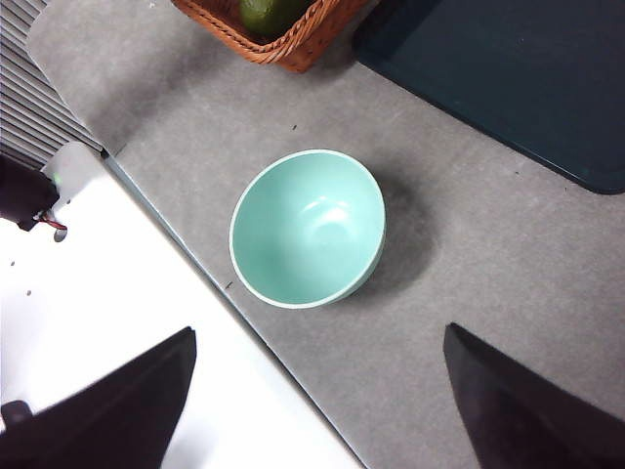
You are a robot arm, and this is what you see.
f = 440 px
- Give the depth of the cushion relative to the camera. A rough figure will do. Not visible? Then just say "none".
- none
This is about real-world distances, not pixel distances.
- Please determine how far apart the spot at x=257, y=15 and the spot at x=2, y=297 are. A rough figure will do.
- ~41cm
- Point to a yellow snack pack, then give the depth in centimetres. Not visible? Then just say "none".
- none
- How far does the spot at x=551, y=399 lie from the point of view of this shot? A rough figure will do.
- ~8cm
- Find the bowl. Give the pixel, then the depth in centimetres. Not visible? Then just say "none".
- x=308, y=227, 37cm
